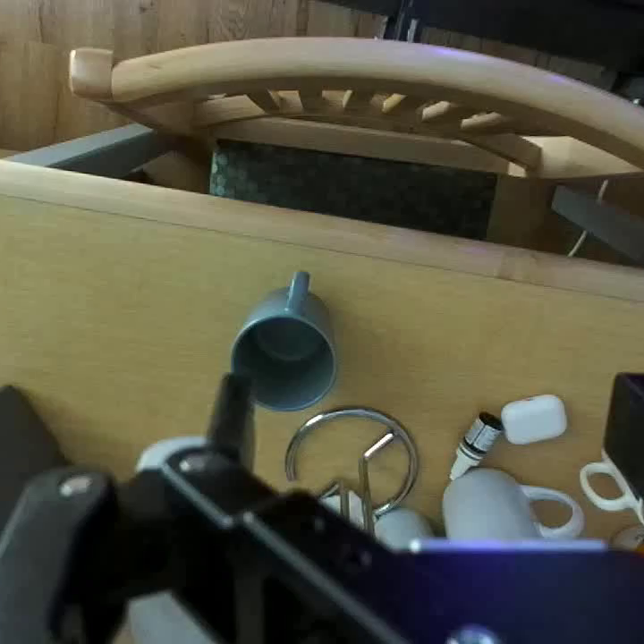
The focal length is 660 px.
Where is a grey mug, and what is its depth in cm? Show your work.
Pixel: (284, 349)
Edge pixels: (261, 304), (311, 405)
Span in the image = sqrt((311 - 261)^2 + (405 - 304)^2) = 113 px
Real span ≈ 9.6 cm
Depth = focal length * real span / span in the image = 660 * 9.6 / 113 = 56.1 cm
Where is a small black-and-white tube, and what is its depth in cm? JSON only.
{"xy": [476, 443], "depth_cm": 62.8}
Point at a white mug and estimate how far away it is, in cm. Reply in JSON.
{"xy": [495, 504], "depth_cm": 60.1}
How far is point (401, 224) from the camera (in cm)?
90.2
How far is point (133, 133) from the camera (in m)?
1.037
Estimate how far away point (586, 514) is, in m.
0.687
